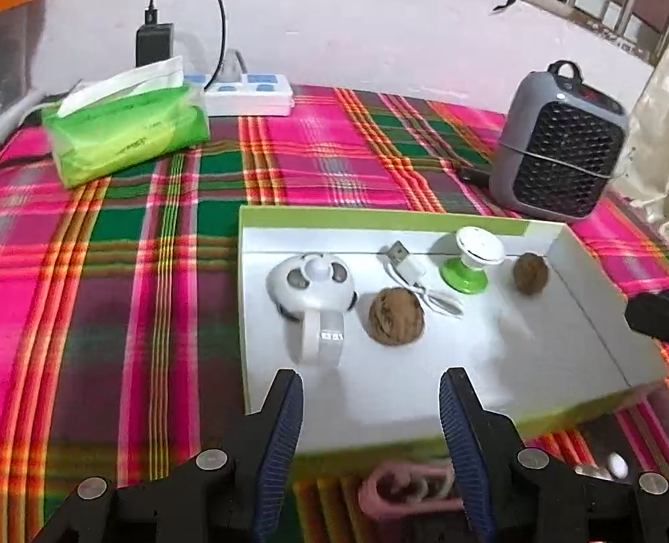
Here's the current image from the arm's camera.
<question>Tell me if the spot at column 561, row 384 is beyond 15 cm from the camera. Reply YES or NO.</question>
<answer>YES</answer>
